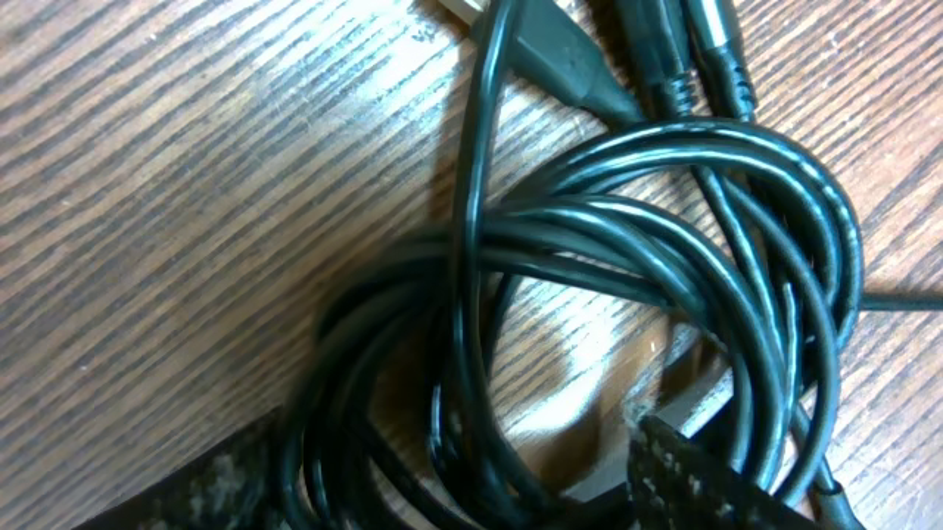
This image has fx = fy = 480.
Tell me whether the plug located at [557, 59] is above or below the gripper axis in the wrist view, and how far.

up by 6.8 cm

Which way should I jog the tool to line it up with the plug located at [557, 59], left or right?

right

